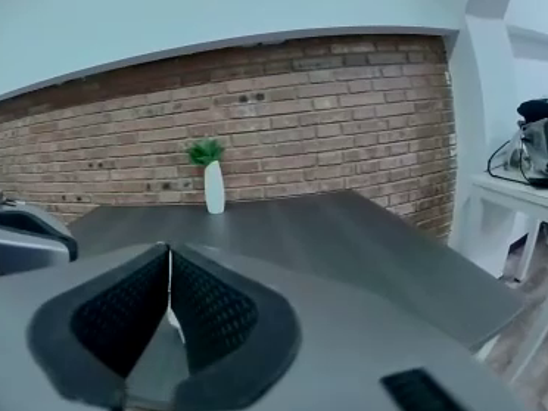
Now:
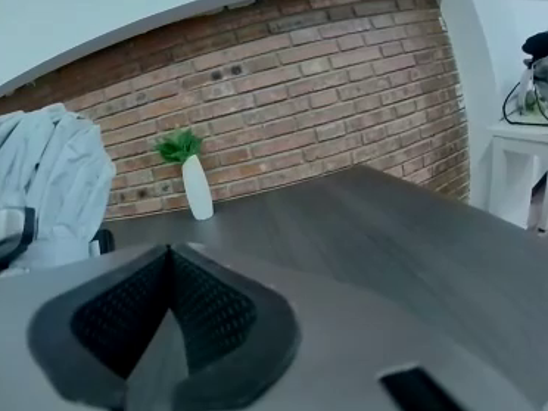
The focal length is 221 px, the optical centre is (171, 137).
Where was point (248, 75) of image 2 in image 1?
[268, 102]
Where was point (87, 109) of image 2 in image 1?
[130, 109]
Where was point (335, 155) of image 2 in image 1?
[330, 179]
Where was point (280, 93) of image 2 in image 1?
[293, 121]
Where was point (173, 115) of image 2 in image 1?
[202, 125]
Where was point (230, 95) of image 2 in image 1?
[251, 116]
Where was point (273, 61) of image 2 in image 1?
[291, 93]
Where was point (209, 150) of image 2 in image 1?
[227, 159]
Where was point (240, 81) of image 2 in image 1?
[262, 106]
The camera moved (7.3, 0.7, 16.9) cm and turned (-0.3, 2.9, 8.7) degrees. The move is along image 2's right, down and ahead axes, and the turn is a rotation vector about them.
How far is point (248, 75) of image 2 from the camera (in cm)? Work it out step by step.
Same point in image 1: (268, 102)
Lens distortion: too large to triangulate
Estimated depth ≈ 74.0 cm
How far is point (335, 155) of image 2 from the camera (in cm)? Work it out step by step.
Same point in image 1: (330, 179)
Lens distortion: too large to triangulate
Estimated depth ≈ 69.9 cm
